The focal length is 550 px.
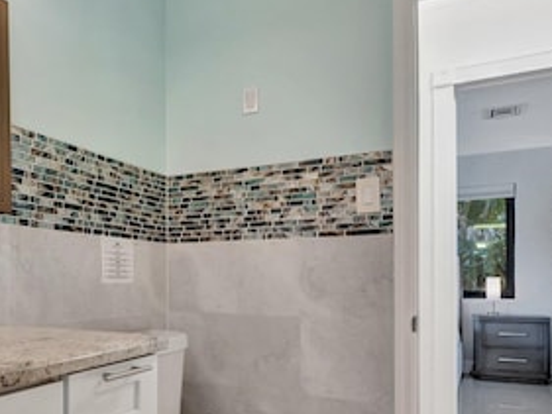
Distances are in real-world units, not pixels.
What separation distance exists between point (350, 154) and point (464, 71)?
1326 mm

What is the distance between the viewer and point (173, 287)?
234cm

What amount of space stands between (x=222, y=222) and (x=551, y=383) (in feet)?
15.4

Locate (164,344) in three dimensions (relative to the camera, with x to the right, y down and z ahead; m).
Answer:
(-0.40, 0.49, 1.87)

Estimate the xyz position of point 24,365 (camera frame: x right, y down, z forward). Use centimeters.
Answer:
(-42, 26, 83)

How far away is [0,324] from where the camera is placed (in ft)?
4.83

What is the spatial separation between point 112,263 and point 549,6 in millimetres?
2480

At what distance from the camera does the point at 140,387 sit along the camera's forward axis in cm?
117

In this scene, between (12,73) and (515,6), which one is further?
(515,6)

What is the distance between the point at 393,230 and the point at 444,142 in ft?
4.33

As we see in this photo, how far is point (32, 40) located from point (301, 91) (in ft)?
3.38

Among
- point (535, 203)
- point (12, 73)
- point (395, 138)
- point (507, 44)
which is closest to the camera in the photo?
point (12, 73)

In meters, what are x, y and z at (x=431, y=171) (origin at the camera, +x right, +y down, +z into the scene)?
(0.79, -0.17, 3.19)

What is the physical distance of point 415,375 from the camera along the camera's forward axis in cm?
199

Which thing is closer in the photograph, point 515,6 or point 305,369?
point 305,369

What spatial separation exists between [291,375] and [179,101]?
1281 millimetres

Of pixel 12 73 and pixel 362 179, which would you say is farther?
pixel 362 179

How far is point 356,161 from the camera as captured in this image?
2158 mm

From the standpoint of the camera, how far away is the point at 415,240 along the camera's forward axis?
203cm

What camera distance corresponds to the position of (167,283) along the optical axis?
2.35m

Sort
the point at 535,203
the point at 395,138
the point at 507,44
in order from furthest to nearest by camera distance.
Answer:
the point at 535,203 > the point at 507,44 > the point at 395,138

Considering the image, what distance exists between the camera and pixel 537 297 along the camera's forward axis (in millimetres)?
6058

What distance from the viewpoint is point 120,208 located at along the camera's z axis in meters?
2.09
